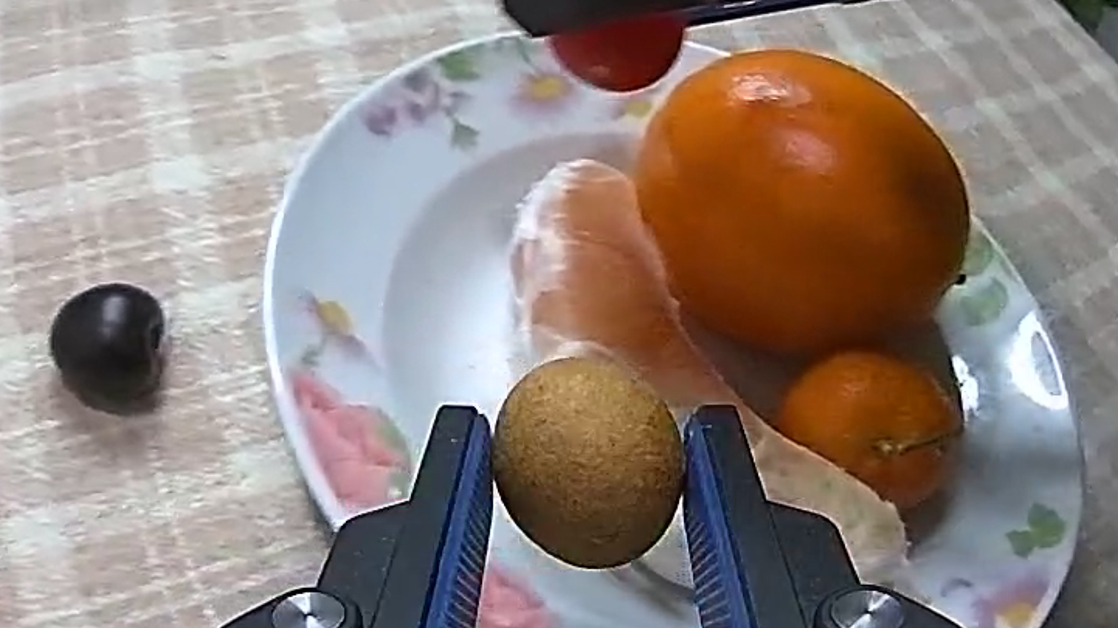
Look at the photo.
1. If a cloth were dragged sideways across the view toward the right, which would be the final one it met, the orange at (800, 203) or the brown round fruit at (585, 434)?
the orange
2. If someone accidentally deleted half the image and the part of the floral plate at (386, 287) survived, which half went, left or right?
right
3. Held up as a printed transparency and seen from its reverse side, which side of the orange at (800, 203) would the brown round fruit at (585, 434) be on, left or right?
right
